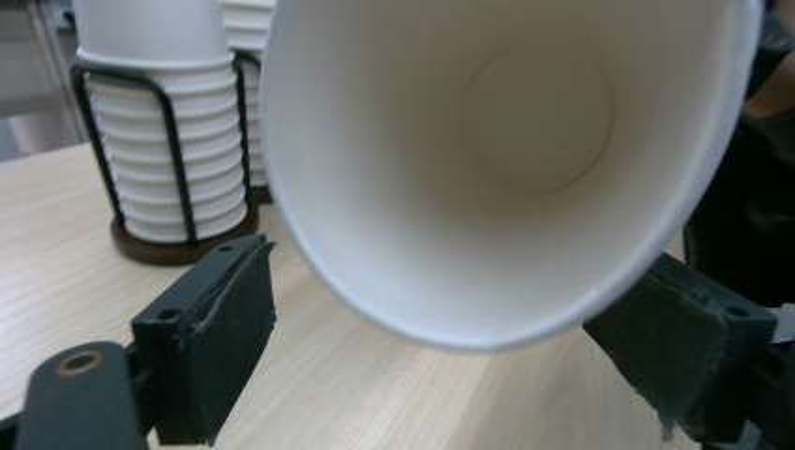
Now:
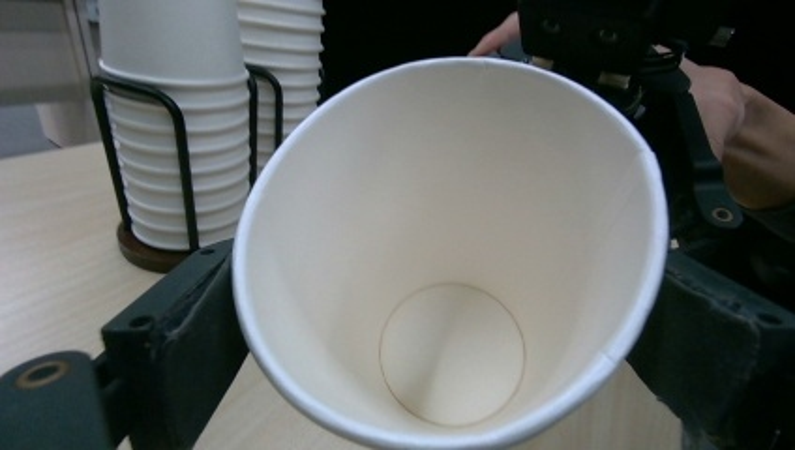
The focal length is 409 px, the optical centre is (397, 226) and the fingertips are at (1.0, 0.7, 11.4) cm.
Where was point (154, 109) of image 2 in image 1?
[140, 95]
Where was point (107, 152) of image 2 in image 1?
[94, 148]
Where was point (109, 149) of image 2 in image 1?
[96, 144]
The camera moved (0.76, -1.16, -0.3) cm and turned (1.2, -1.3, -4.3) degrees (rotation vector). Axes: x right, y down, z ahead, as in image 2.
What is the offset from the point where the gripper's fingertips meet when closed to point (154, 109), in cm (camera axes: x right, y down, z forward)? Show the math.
Match in image 1: (140, 95)
Lens distortion: small
Corrected for the turn = (140, 95) rotated by (-1.2, 1.3, 4.3) degrees = (164, 88)
Disparity in y = 88 − 109 = -21 px
Pixels from centre = 88 − 226 = -138 px
Depth = (focal length × move down − pixels from centre × move ahead) / disparity = (409 × (-1.16) − (-138) × (-0.3)) / (-21) = (-474.44 − 41.4) / (-21) = -515.84 / (-21) = 24.6 cm
Right of the camera ≈ -14.8 cm
Down from the camera ≈ -7.1 cm
From the fingertips = (right, down, depth) − fingertips = (-14.8, -7.1, 24.6) − (1.0, 0.7, 11.4) = (-15.8, -7.8, 13.2) cm
Between the fingers? no
